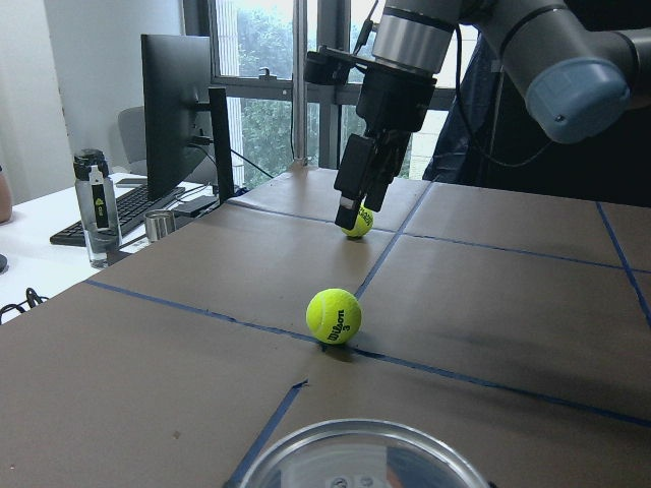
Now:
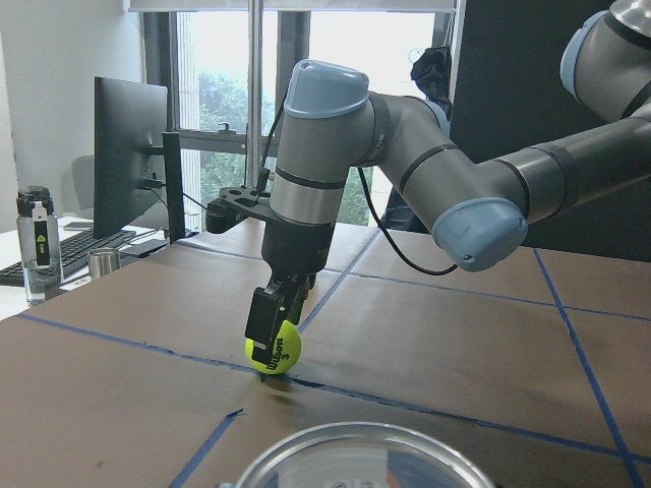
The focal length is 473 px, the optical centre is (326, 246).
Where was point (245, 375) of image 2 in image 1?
[307, 345]
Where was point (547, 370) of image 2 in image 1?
[615, 341]
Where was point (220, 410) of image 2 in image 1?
[285, 381]
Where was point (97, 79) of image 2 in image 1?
[143, 37]
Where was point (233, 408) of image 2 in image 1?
[297, 379]
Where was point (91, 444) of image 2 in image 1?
[167, 414]
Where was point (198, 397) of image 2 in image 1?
[263, 366]
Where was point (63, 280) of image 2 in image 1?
[122, 240]
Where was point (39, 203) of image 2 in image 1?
[95, 167]
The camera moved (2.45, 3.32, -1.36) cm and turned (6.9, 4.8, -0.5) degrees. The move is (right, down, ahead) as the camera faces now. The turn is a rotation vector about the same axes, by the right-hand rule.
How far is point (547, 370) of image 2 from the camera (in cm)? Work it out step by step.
Match in image 1: (615, 341)
Lens distortion: small
With the camera's turn undone = (615, 341) rotated by (-6.9, -4.8, 0.5) degrees = (570, 398)
Parallax in y = 398 - 370 = 28 px
Pixels from centre = 398 - 246 = 152 px
Depth = (focal length * move down - pixels from centre * move ahead) / parallax = (473 * 3.32 - 152 * (-1.36)) / 28 = (1570.36 - (-206.72)) / 28 = 1777.08 / 28 = 63.5 cm
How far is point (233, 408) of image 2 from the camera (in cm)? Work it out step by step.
Match in image 1: (297, 379)
Lens distortion: small
With the camera's turn undone = (297, 379) rotated by (-6.9, -4.8, 0.5) degrees = (253, 444)
Parallax in y = 444 - 408 = 36 px
Pixels from centre = 444 - 246 = 198 px
Depth = (focal length * move down - pixels from centre * move ahead) / parallax = (473 * 3.32 - 198 * (-1.36)) / 36 = (1570.36 - (-269.28)) / 36 = 1839.64 / 36 = 51.1 cm
